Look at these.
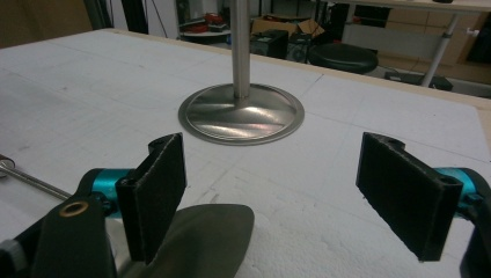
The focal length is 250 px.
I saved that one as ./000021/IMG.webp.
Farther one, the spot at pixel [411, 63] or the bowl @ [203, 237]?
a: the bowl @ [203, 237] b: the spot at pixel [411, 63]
b
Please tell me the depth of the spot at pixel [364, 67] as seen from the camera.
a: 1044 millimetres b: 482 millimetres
a
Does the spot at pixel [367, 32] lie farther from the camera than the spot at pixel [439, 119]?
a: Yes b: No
a
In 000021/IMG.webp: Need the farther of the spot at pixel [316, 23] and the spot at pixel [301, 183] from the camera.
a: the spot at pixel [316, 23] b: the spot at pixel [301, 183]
a
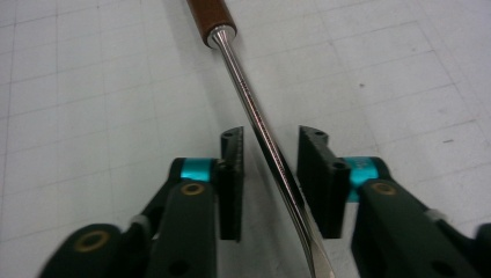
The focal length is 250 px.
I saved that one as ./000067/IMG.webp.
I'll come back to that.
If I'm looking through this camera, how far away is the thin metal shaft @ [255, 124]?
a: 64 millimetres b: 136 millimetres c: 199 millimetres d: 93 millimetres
d
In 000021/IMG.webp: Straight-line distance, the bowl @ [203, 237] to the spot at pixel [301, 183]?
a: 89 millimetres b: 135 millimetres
a
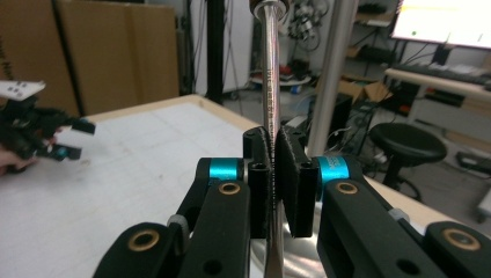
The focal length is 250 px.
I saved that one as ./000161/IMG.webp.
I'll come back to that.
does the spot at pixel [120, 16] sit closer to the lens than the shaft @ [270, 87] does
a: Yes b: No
b
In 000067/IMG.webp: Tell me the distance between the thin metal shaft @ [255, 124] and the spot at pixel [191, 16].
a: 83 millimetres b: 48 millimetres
a
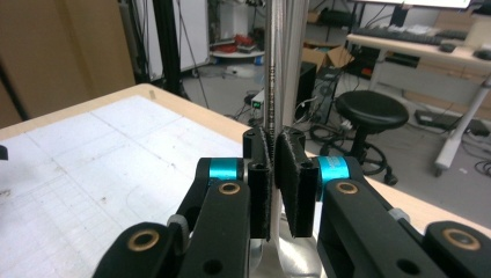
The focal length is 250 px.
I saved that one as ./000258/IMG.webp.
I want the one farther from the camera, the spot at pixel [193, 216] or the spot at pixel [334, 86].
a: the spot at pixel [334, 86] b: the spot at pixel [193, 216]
a
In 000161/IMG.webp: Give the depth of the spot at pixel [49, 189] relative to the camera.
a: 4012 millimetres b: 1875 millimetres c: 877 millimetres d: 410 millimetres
d
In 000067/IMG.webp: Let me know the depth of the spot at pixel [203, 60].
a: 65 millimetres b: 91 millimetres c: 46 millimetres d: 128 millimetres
d
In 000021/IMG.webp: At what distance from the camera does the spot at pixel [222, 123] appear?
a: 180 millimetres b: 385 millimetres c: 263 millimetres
c
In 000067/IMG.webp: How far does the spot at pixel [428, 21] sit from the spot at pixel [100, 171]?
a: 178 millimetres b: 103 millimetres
a
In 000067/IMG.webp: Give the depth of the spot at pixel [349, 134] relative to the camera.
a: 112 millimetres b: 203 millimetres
a
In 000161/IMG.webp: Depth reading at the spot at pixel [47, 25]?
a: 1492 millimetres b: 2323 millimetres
a
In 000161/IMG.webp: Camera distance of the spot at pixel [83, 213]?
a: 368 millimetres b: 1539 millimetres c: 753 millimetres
a
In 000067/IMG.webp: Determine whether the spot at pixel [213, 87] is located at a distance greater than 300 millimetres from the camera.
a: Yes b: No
b
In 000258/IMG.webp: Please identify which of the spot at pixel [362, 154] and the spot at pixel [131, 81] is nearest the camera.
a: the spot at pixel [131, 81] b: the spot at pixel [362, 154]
b
